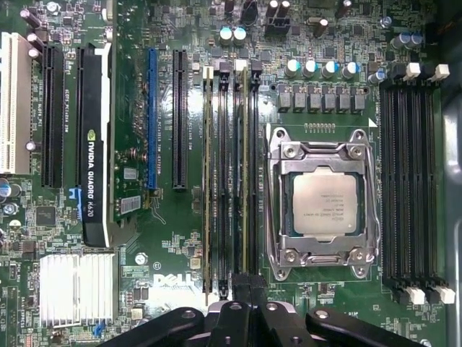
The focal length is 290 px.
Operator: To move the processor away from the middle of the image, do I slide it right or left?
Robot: right
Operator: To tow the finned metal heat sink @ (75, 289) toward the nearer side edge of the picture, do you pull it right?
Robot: no
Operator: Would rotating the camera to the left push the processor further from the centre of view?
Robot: yes
